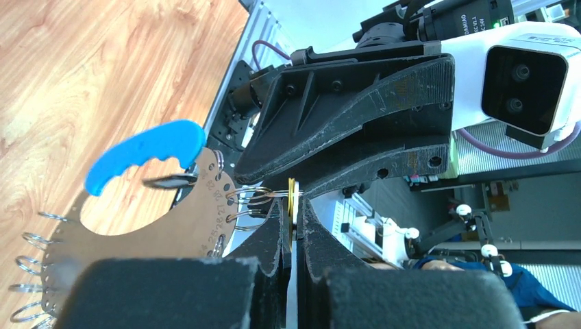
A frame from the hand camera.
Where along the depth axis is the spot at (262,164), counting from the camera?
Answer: It's roughly 14.2 centimetres from the lens.
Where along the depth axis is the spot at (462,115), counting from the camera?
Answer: It's roughly 17.5 centimetres from the lens.
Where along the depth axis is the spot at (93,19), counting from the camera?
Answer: It's roughly 41.1 centimetres from the lens.
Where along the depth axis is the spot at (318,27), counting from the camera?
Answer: It's roughly 79.0 centimetres from the lens.
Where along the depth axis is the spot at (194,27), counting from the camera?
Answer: It's roughly 55.5 centimetres from the lens.
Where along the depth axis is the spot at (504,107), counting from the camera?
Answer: It's roughly 16.0 centimetres from the lens.
